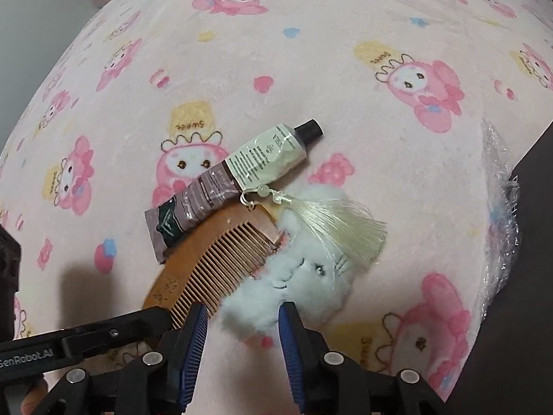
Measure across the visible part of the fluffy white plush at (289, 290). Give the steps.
Real span ≈ 4.8 cm
Opposite edges: (259, 270), (329, 318)
Span in the image = √((329 - 259)² + (318 - 270)²) = 85 px
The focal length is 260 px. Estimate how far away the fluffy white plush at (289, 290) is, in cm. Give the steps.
Distance = focal length · real span / span in the image = 260 · 4.8 / 85 = 14.7 cm
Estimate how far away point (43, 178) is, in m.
0.259
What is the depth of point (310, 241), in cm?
13.7
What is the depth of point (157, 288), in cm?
17.2
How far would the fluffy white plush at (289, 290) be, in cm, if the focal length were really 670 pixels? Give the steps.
Distance = focal length · real span / span in the image = 670 · 4.8 / 85 = 37.8 cm
